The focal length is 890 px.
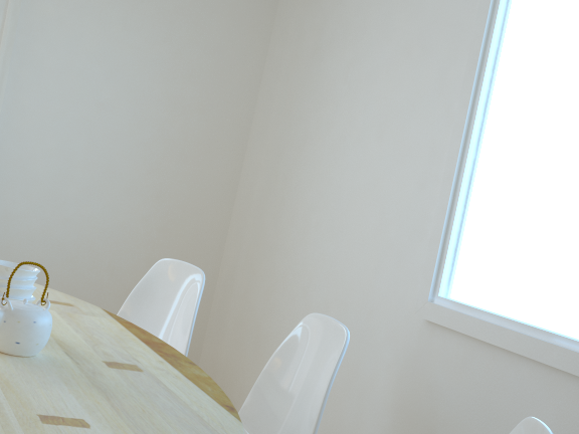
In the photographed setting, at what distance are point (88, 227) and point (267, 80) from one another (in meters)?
1.27

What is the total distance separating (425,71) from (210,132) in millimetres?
1618

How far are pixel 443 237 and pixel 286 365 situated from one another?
0.86 m

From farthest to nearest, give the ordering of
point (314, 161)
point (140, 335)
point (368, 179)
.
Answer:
point (314, 161), point (368, 179), point (140, 335)

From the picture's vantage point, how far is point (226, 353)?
4728 millimetres

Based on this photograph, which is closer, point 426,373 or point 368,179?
point 426,373

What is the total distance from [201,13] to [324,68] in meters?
0.86

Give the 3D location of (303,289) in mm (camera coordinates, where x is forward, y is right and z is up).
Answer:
(4146, 60, -332)

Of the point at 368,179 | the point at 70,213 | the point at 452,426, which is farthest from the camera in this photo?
the point at 70,213

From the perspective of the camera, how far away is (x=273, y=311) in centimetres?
435

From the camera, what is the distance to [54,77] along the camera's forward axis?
4.46m

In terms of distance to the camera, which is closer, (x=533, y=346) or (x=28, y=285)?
(x=28, y=285)

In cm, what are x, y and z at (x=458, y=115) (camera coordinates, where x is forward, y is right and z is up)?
(328, 62, 37)

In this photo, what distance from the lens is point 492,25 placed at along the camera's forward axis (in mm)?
3236

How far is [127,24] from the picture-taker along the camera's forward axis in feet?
15.1

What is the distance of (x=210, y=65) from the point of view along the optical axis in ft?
15.9

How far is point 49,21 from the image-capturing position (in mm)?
4414

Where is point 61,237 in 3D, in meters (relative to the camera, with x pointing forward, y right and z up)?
(4.58, -1.18, -0.11)

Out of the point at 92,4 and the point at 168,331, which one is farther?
the point at 92,4

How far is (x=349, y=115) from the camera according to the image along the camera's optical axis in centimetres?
407

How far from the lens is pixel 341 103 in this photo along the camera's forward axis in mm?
4148

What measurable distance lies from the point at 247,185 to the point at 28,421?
338 cm

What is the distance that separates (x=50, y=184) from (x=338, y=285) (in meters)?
1.64
